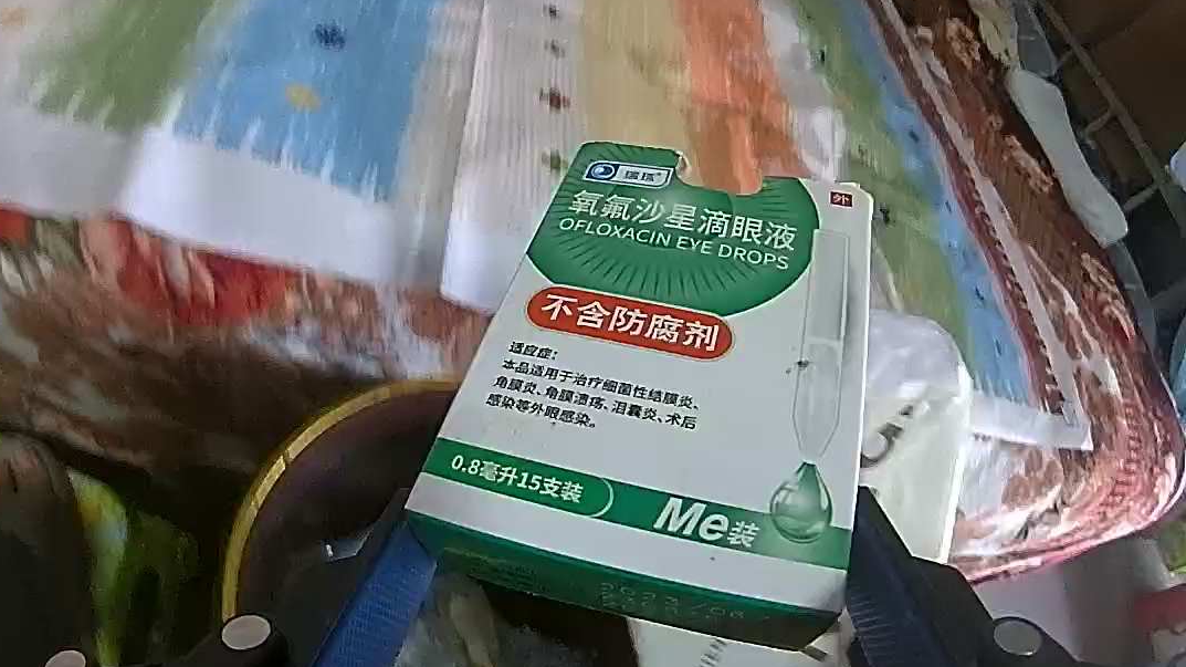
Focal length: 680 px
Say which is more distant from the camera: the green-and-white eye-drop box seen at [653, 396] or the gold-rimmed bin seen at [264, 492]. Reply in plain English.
The farther one is the gold-rimmed bin.

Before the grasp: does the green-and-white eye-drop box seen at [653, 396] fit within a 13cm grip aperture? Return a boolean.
True

